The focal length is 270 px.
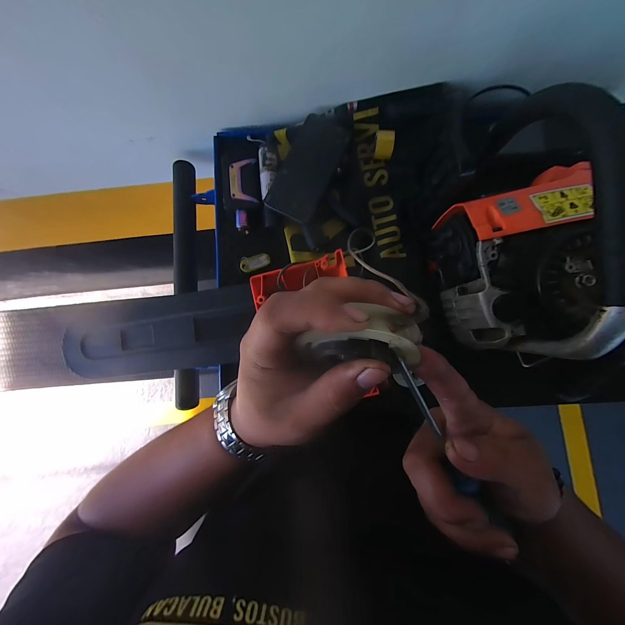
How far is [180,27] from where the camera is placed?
0.68m

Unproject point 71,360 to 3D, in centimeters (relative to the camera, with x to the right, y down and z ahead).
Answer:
(-35.8, 7.2, 39.8)

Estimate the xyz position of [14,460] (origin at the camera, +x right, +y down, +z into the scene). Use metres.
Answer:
(-1.561, 0.775, 1.401)

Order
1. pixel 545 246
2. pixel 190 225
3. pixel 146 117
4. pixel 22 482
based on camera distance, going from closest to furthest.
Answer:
pixel 545 246, pixel 190 225, pixel 146 117, pixel 22 482

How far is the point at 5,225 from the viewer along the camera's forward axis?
77.1cm

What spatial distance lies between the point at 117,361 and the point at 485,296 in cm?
50.2

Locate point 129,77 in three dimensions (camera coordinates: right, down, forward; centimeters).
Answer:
(-46.7, -59.7, 68.1)

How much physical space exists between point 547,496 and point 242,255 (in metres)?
0.41

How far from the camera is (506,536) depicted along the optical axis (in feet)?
0.52

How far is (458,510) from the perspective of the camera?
0.15 meters

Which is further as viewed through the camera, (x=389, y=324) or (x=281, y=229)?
(x=281, y=229)

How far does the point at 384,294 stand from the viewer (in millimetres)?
136

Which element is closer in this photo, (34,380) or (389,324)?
(389,324)

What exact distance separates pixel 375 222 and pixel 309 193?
11.3 centimetres

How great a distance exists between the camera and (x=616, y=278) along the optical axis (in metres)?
0.18

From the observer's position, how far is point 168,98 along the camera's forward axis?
753 mm

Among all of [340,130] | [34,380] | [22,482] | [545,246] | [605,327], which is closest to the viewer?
[605,327]

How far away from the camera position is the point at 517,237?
0.933ft

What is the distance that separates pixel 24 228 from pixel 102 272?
59.3 cm

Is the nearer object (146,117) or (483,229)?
(483,229)

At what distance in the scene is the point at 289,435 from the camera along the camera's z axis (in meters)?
0.15

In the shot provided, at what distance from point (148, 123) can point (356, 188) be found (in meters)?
0.71

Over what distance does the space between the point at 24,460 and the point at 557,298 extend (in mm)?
2272
